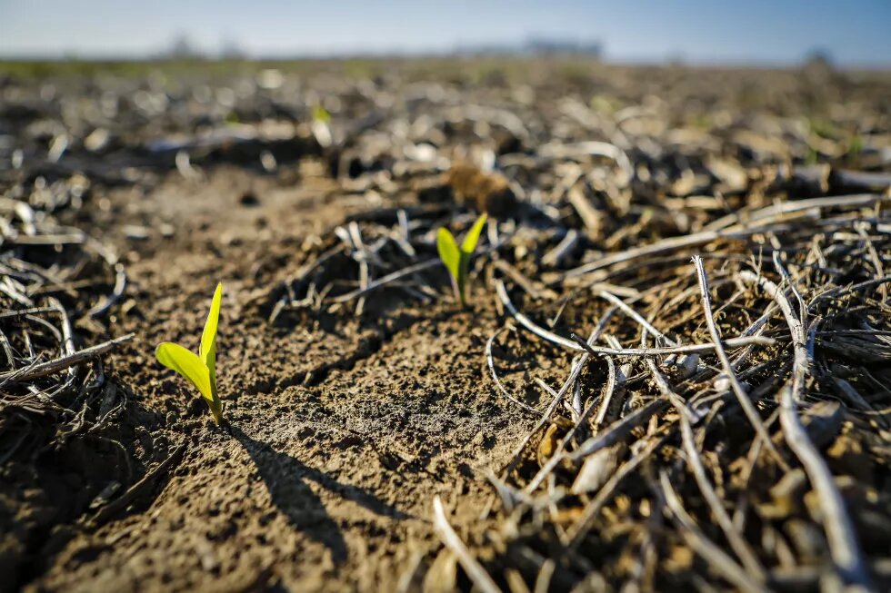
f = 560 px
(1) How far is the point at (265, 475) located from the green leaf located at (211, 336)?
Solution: 54 millimeters
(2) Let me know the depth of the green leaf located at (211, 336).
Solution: 204 millimeters
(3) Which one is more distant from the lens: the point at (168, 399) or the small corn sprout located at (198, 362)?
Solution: the point at (168, 399)
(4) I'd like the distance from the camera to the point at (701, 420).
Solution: 186 millimeters
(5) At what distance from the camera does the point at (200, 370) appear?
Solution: 210 millimeters
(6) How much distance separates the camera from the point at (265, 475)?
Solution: 202 millimeters
